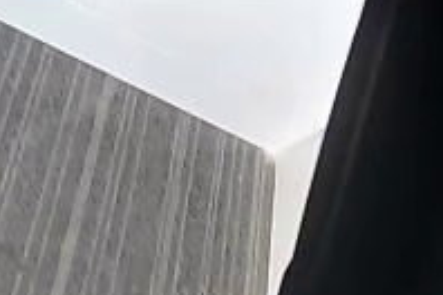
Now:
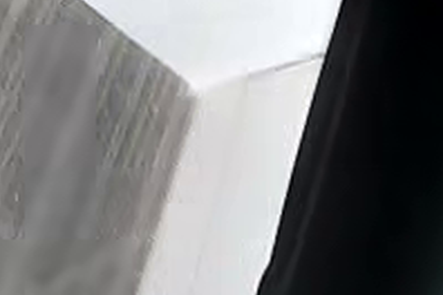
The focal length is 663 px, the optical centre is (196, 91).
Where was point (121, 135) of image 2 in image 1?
[214, 212]
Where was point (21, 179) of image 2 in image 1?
[135, 273]
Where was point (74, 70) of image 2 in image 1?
[160, 161]
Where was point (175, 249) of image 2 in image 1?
out of view
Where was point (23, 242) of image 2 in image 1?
out of view
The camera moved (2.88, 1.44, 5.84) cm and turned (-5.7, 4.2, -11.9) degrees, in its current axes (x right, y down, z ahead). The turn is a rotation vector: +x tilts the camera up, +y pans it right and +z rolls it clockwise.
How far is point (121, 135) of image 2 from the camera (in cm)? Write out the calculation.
In image 1: (214, 212)
Lens distortion: small
Without the rotation = (214, 212) rotated by (5.7, -4.2, 11.9) degrees = (147, 142)
Parallax in x = 147 − 121 = 26 px
Pixels from centre = 147 − 196 = -49 px
Depth = (focal length × move right − pixels from centre × move ahead) ÷ parallax = (663 × 2.88 − (-49) × 5.84) ÷ 26 = (1909.44 − (-286.16)) ÷ 26 = 2195.6 ÷ 26 = 84.4 cm
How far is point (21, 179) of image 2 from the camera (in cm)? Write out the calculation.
In image 1: (135, 273)
Lens distortion: small
Without the rotation = (135, 273) rotated by (5.7, -4.2, 11.9) degrees = (58, 185)
Parallax in x = 58 − 21 = 37 px
Pixels from centre = 58 − 196 = -138 px
Depth = (focal length × move right − pixels from centre × move ahead) ÷ parallax = (663 × 2.88 − (-138) × 5.84) ÷ 37 = (1909.44 − (-805.92)) ÷ 37 = 2715.36 ÷ 37 = 73.4 cm
